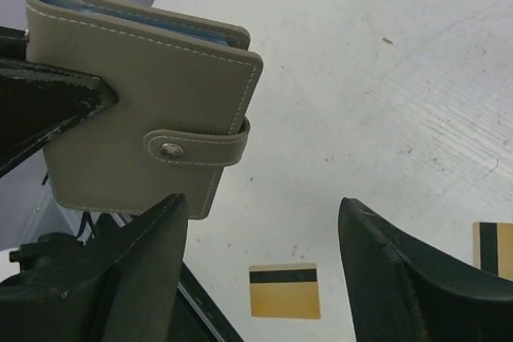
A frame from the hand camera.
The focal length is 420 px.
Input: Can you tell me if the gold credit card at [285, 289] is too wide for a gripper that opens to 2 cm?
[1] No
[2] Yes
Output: 2
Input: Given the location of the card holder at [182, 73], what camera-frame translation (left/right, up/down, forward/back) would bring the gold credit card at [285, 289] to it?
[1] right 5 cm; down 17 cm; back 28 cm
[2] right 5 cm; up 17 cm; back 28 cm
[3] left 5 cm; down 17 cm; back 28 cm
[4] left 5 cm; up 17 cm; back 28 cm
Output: 4
